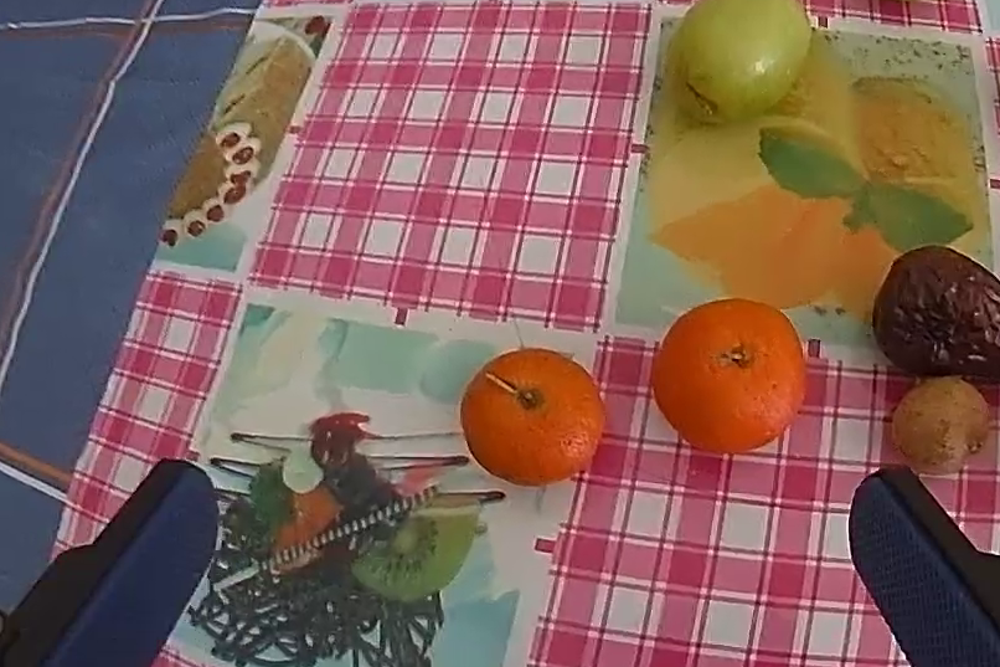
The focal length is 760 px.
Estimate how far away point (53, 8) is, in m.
0.364
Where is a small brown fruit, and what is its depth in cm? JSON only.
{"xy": [944, 412], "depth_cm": 16.2}
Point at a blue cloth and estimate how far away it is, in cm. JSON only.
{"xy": [34, 160], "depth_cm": 30.9}
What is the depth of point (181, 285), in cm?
25.7
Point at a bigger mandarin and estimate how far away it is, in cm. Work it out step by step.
Location: (731, 368)
Edge pixels: (650, 375), (805, 375)
Size in the image = 805 − 650 = 155 px
True size ≈ 3.8 cm
Distance = focal length × true size / size in the image = 760 × 3.8 / 155 = 18.6 cm
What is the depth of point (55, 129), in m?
0.315
